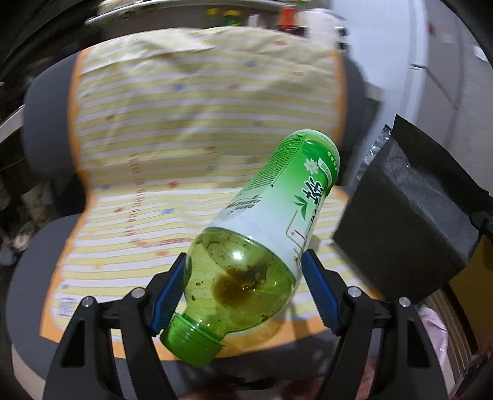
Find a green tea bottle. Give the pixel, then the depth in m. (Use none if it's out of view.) (264, 243), 0.086 metres
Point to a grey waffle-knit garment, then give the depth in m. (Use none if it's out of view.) none
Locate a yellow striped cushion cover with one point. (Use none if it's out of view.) (197, 123)
